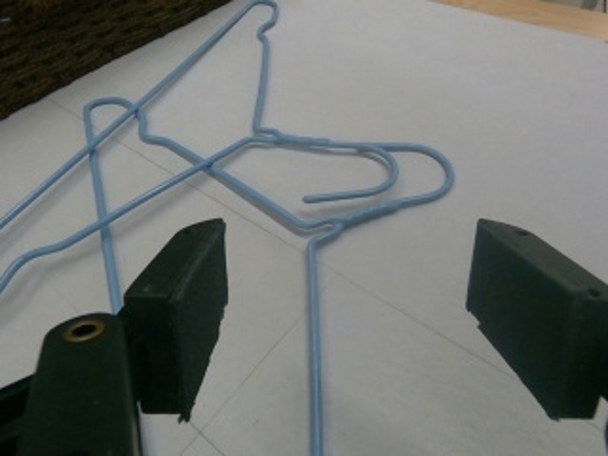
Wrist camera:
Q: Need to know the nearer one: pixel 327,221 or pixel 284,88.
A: pixel 327,221
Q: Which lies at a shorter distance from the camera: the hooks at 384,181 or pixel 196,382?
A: pixel 196,382
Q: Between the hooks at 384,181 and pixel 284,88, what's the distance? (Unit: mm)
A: approx. 122 mm
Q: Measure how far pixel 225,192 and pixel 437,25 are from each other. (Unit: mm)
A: approx. 250 mm
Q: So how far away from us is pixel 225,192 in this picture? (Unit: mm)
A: approx. 247 mm
